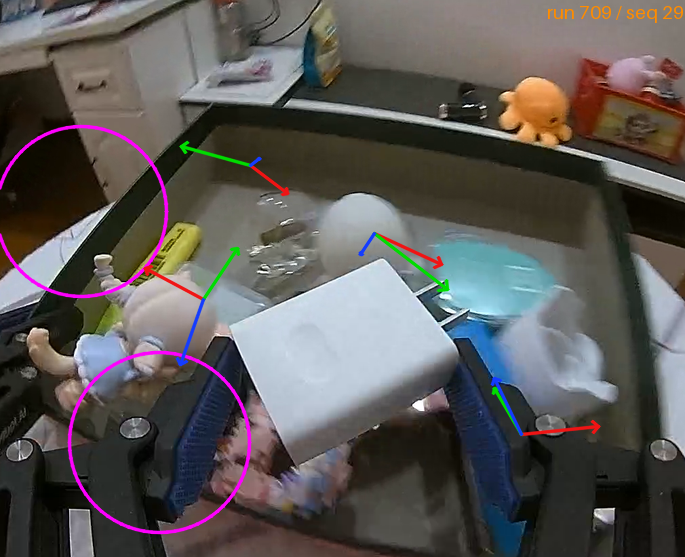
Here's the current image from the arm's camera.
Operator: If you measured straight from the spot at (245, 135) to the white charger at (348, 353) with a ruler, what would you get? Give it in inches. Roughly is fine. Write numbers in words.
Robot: nine inches
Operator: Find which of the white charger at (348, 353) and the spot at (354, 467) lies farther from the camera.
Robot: the spot at (354, 467)
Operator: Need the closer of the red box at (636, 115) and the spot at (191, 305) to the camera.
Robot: the spot at (191, 305)
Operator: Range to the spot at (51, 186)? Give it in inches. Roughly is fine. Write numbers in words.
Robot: fifty-nine inches
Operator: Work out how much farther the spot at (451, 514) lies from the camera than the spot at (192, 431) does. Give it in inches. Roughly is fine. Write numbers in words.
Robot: three inches
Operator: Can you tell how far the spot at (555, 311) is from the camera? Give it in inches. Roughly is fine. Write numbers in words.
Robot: six inches
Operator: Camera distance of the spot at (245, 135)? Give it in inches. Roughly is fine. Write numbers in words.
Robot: eleven inches
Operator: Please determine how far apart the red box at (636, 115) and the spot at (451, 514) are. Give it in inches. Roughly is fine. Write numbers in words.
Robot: forty-four inches
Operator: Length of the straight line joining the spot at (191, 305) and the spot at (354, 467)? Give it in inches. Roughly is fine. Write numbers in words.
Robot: four inches
